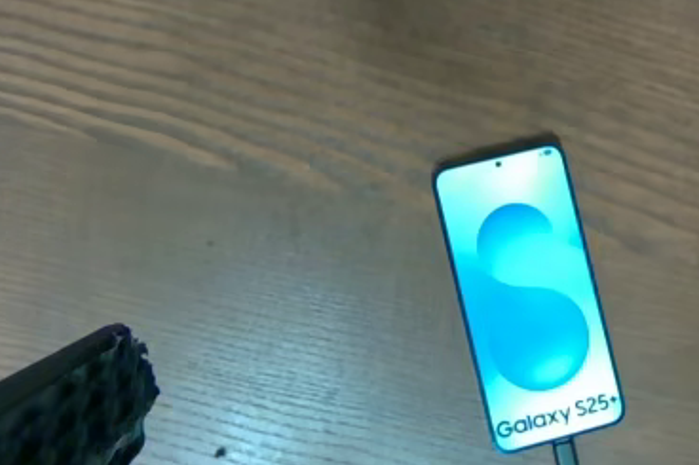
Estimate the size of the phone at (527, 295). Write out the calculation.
Actual size ~ 16.1 cm
Opposite edges: (493, 146), (561, 436)
Apparent size = sqrt((561 - 493)**2 + (436 - 146)**2) = 298 px
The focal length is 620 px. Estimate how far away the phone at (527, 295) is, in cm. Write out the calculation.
Distance = focal length * actual size / apparent size = 620 * 16.1 / 298 = 33.5 cm
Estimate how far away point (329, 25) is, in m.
0.342
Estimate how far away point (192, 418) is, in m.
0.319
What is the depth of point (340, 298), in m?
0.331
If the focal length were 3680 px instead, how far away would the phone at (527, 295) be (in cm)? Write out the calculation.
Distance = focal length * actual size / apparent size = 3680 * 16.1 / 298 = 198.8 cm
